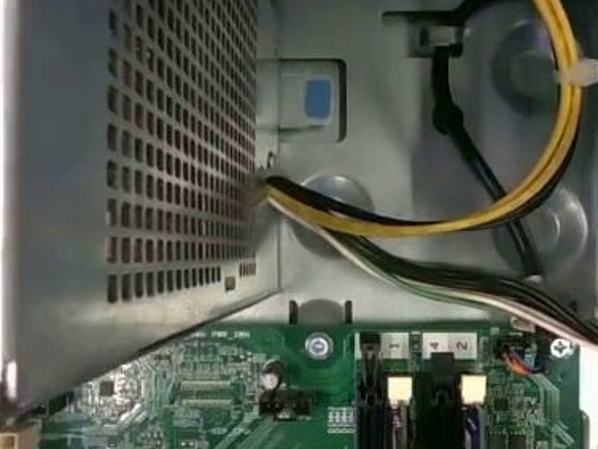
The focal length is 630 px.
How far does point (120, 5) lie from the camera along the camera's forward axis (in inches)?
2.92

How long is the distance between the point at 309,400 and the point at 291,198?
0.061 m

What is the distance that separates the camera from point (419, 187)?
200 millimetres

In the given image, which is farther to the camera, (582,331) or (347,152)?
(347,152)

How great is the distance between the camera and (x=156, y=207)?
0.285 ft

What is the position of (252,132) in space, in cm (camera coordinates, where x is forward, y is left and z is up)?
(16.1, 1.1, 2.3)

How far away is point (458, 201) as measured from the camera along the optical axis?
7.82 inches

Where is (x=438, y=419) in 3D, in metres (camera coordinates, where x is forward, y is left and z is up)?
(0.178, -0.040, -0.057)

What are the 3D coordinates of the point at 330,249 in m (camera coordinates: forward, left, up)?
(0.201, -0.010, -0.008)

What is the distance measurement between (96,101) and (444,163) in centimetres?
14.9

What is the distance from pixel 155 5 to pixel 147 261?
0.034m

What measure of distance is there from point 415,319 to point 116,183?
0.457 feet

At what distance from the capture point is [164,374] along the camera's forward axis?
0.641ft

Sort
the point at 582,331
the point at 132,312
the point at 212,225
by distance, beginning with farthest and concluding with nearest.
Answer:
the point at 582,331 > the point at 212,225 > the point at 132,312

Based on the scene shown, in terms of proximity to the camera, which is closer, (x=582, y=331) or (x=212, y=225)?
(x=212, y=225)

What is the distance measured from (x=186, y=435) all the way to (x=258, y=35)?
0.390 feet

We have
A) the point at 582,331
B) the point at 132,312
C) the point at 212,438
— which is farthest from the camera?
the point at 212,438

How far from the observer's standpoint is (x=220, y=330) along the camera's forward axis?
195 millimetres

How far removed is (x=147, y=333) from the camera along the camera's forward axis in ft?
0.269

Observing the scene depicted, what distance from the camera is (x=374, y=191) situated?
202mm

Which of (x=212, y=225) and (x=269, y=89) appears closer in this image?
(x=212, y=225)

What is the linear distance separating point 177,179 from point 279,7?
0.129m

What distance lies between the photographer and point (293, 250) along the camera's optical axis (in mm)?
203
